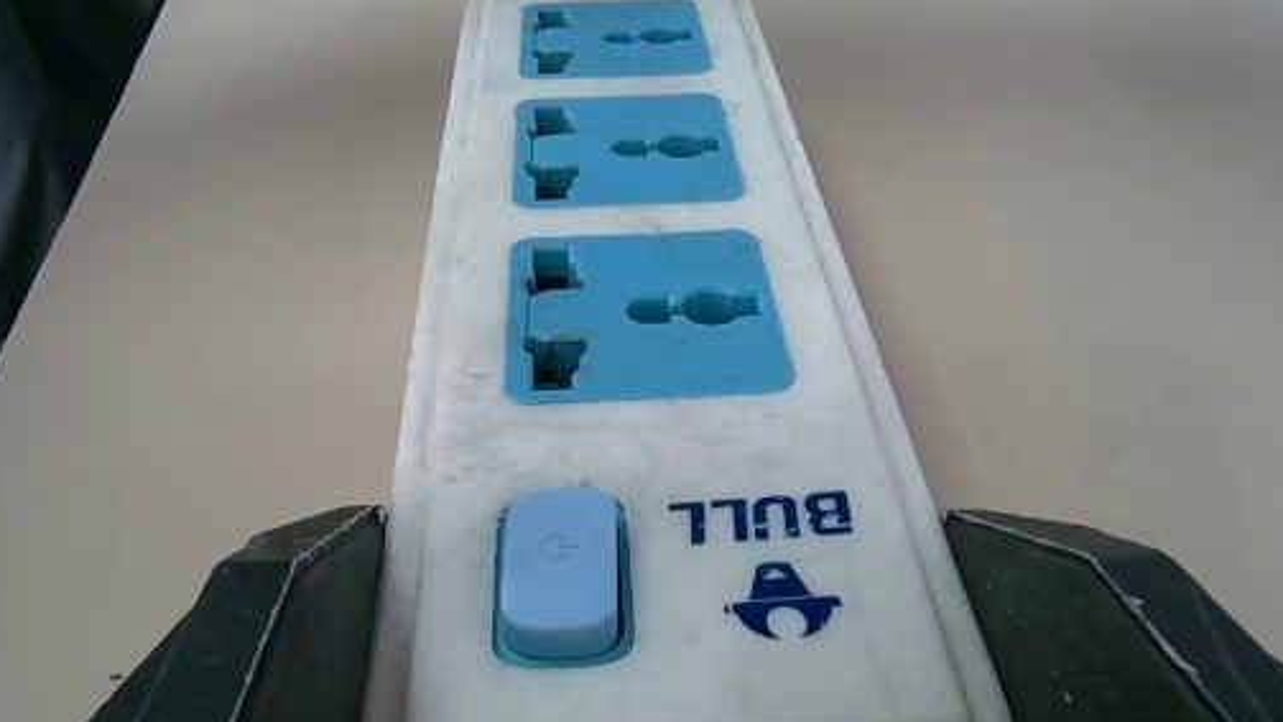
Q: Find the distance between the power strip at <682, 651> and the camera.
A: roughly 8.5 cm
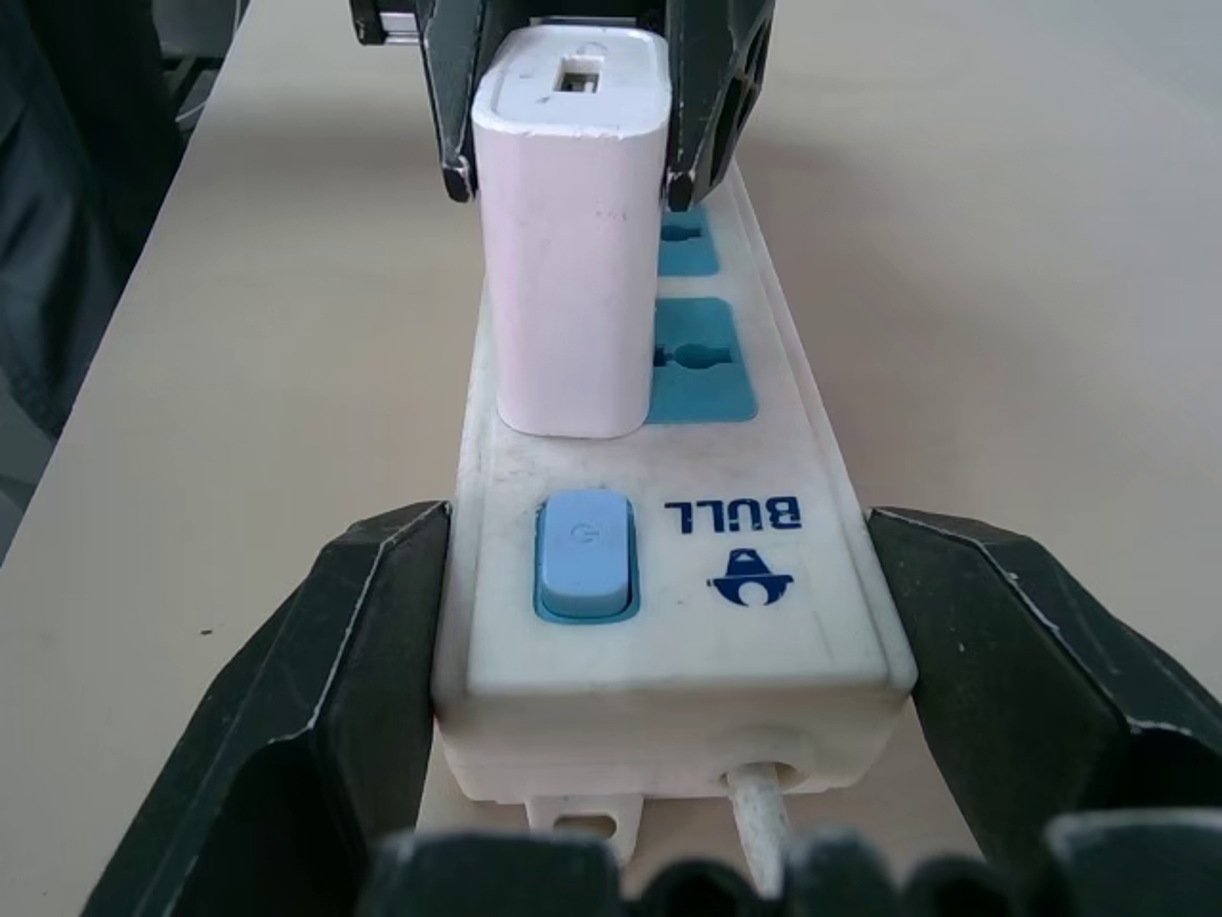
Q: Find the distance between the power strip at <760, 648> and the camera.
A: roughly 8.6 cm
